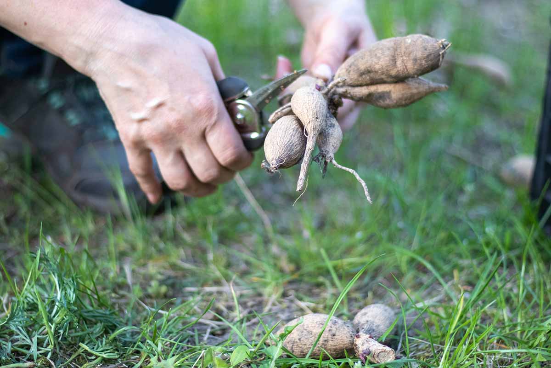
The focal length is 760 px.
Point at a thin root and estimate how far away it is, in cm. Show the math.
Pixel: (357, 178)
Endpoints: (334, 158), (372, 202)
Apparent size = √((372 − 334)² + (202 − 158)²) = 58 px
Physical size ≈ 3.6 cm
Depth = focal length × physical size ÷ apparent size = 760 × 3.6 ÷ 58 = 47.2 cm
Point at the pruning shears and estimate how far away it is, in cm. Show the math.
Pixel: (251, 105)
Endpoints: (237, 130), (302, 69)
Apparent size = √((302 − 237)² + (130 − 69)²) = 89 px
Physical size ≈ 6.2 cm
Depth = focal length × physical size ÷ apparent size = 760 × 6.2 ÷ 89 = 52.9 cm
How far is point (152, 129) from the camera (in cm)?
52.0
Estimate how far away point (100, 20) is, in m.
0.50
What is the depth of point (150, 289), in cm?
54.8
